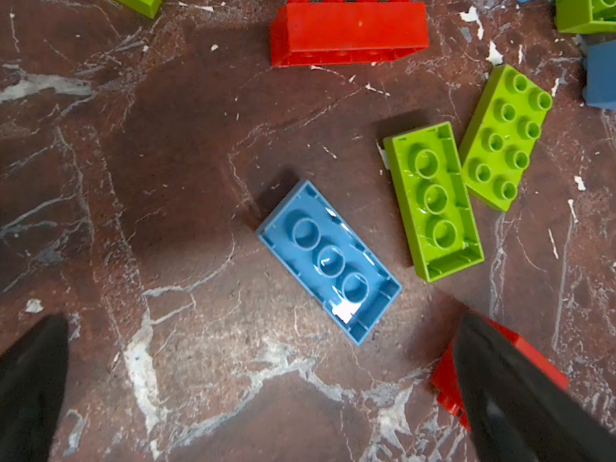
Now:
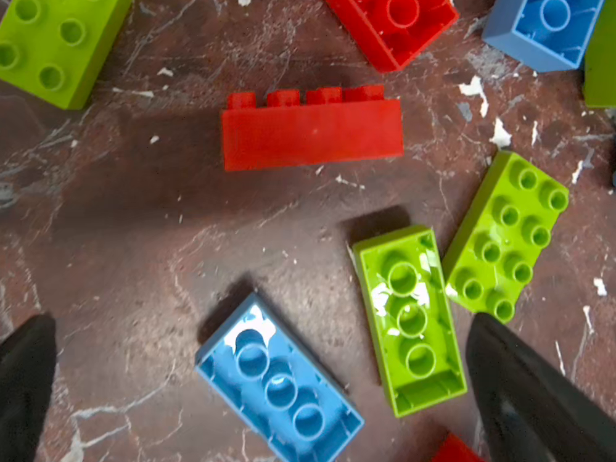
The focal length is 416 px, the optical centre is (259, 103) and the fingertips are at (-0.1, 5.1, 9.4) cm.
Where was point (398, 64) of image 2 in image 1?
out of view
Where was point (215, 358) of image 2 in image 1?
[274, 230]
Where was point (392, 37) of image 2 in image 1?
out of view
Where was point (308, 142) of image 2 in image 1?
[355, 32]
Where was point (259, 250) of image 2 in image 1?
[304, 145]
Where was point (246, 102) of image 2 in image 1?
out of view
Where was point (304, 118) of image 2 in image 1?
[350, 13]
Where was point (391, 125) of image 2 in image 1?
[418, 23]
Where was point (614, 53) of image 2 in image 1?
out of view
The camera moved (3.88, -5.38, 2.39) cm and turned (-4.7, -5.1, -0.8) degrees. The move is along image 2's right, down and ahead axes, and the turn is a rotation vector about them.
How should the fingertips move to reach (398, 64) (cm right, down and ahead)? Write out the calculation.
Match in image 1: out of view, so can't triangulate
Depth by eye ≈ 15.6 cm
Right of the camera = (x − centre x) × depth / focal length = (398 − 259) × 15.6 / 416 = 5.2 cm
Down from the camera = (y − centre y) × depth / focal length = (64 − 103) × 15.6 / 416 = -1.5 cm
Offset = (right, down, depth) − fingertips = (5.2, -1.5, 15.6) − (-0.1, 5.1, 9.4) = (5.3, -6.6, 6.2) cm
Between the fingers? no
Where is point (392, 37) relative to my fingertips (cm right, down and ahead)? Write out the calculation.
Match in image 1: out of view, so can't triangulate
Depth by eye ≈ 16.2 cm
Right of the camera ≈ 5.2 cm
Down from the camera ≈ -2.4 cm
Offset = (right, down, depth) − fingertips = (5.2, -2.4, 16.2) − (-0.1, 5.1, 9.4) = (5.3, -7.5, 6.8) cm
Between the fingers? no
